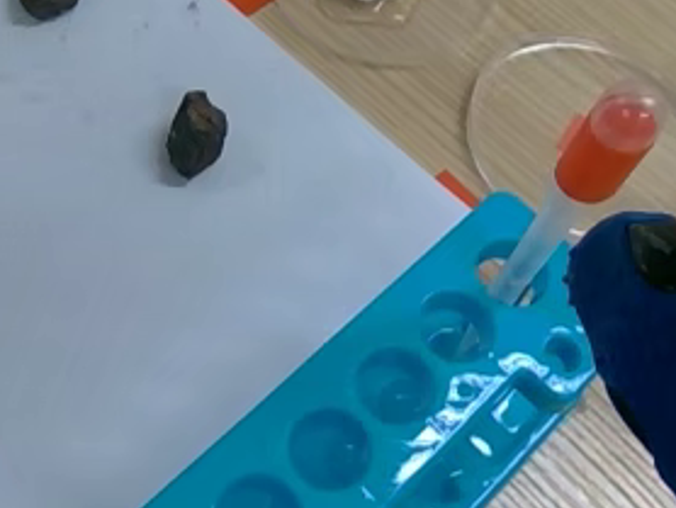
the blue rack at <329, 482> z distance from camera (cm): 25
